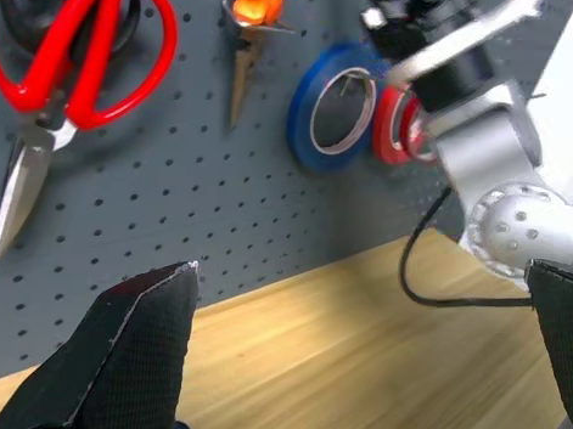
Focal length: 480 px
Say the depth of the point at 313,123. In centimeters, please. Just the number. 40.4
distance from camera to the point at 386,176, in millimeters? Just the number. 536
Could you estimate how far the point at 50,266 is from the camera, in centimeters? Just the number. 32.5
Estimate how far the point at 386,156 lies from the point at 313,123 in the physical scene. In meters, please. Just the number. 0.111
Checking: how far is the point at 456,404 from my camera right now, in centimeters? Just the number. 43.2
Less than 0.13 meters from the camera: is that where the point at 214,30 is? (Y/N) N
